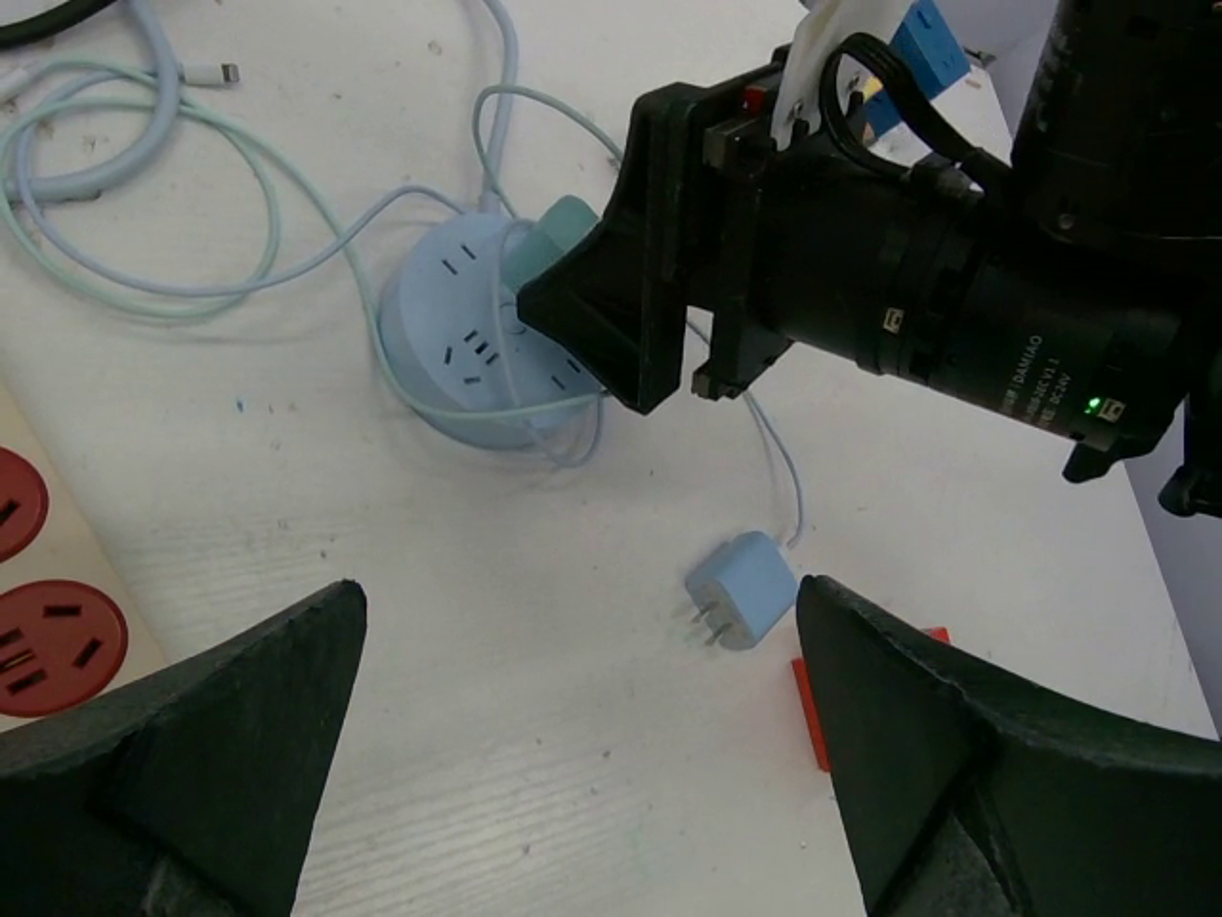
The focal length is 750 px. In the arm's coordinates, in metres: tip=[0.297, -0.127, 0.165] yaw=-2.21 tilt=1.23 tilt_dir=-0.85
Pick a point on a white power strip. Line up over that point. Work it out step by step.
White power strip: at (79, 640)
Spot straight below the gripper: (371, 648)
Error right in the image ≈ -0.088 m
Error up in the image ≈ -0.006 m
Image right, in the arm's axes = (cos(yaw), sin(yaw)) = (cos(-2.21), sin(-2.21)) = (-0.597, -0.803)
Image up, in the arm's axes = (-sin(yaw), cos(yaw)) = (0.803, -0.597)
Move = error right × image right + error up × image up = -0.088 × (-0.597, -0.803) + (-0.006) × (0.803, -0.597) = (0.048, 0.074) m
Target = tip + move = (0.297, -0.127) + (0.048, 0.074) = (0.345, -0.053) m
Length of the move = √(0.048² + 0.074²) = 0.088 m
Lined up before moving (within 0.02 m)? 0.088 ≥ 0.02, so no
